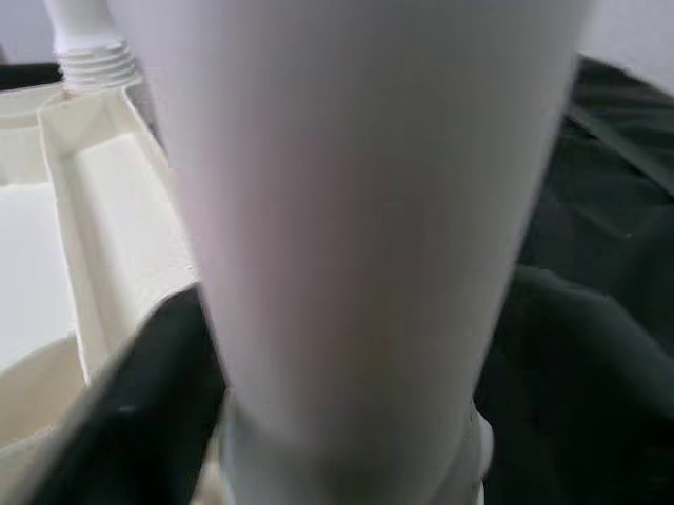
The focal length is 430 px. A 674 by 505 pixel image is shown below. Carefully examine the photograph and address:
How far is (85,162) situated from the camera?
26.0 cm

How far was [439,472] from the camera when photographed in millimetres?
70

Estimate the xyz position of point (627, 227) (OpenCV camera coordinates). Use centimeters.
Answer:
(13.6, -0.9, 19.9)

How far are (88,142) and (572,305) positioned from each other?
0.294m

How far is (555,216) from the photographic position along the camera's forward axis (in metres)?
0.209

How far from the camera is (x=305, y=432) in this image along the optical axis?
61 millimetres

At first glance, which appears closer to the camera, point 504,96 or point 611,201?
point 504,96

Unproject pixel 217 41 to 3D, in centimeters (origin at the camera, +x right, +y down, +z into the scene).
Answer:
(-1.2, -2.0, 4.2)

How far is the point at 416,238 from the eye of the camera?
0.164ft

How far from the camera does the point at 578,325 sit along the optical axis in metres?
0.067

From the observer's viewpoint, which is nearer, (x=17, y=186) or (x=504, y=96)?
(x=504, y=96)

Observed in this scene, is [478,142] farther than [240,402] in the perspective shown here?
No

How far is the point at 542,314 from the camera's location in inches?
2.82

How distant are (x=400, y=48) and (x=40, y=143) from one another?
0.292 meters

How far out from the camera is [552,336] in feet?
0.230

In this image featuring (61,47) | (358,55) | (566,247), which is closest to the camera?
(358,55)

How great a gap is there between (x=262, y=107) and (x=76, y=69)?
12.07 inches

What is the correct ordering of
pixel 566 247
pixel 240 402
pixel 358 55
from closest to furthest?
pixel 358 55 < pixel 240 402 < pixel 566 247

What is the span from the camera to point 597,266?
17.8 centimetres

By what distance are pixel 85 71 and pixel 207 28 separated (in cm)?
29.8

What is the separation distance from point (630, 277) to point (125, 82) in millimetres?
308

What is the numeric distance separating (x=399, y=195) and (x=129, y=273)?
170 millimetres

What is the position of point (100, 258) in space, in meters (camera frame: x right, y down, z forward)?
(-0.107, 0.005, 0.191)
